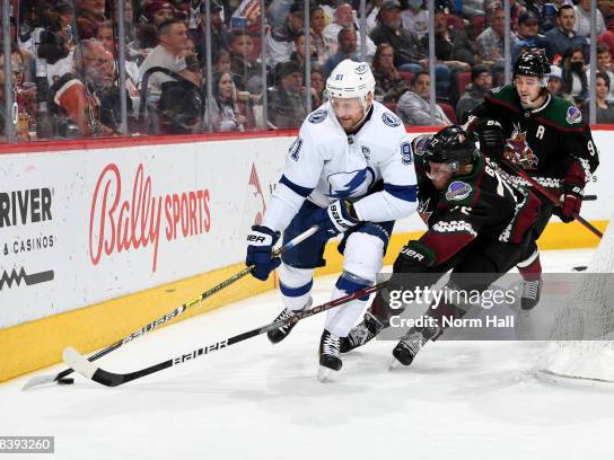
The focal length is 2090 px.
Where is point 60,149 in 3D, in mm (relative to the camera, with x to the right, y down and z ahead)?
(-987, -323, 8370)

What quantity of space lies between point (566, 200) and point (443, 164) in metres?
2.18

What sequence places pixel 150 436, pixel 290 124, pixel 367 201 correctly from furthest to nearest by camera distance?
pixel 290 124
pixel 367 201
pixel 150 436

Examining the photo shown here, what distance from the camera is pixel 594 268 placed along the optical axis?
297 inches

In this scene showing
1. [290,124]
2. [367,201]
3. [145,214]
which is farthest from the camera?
[290,124]

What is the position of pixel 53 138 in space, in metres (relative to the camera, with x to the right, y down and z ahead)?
(-1.07, -0.39, 8.83)

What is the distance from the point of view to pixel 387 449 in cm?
588

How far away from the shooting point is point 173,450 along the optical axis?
19.3 ft

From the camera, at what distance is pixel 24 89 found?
8773 millimetres

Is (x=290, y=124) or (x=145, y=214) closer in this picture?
(x=145, y=214)

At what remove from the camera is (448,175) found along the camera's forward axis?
7871 millimetres

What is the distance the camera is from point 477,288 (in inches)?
321

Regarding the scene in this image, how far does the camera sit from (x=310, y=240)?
328 inches

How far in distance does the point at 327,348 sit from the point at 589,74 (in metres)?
8.42

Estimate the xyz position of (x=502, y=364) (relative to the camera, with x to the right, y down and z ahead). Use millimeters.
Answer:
(754, 519, 8048)

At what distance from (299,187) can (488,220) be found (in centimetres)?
73

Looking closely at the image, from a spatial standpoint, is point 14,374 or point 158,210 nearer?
point 14,374

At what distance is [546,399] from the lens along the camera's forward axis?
689 cm

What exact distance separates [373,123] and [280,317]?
130 centimetres

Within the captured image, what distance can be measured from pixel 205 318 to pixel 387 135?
9.24 feet

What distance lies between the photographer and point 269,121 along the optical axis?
1285cm

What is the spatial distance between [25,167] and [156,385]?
1048 millimetres
